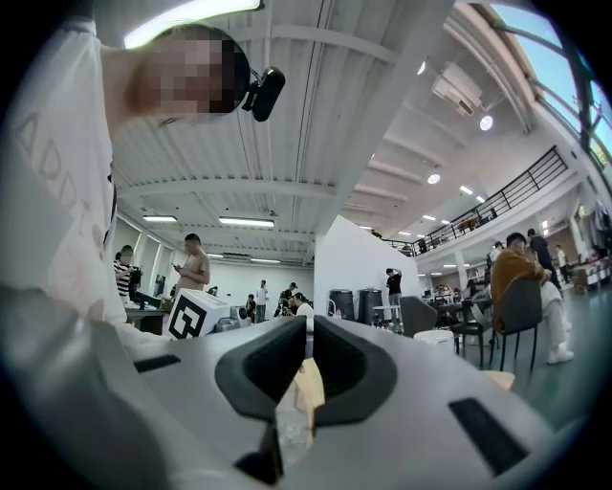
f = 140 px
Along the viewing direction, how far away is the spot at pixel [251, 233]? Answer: It's 381.0 centimetres away.
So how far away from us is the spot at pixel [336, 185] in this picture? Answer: Roughly 223.7 centimetres from the viewpoint.
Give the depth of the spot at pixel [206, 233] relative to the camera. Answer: I'd estimate 383.9 centimetres.
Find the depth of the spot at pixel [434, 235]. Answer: 582.5 centimetres, roughly.
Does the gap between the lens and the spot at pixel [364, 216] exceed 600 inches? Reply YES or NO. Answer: NO
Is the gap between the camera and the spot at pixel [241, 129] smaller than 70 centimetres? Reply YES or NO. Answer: NO
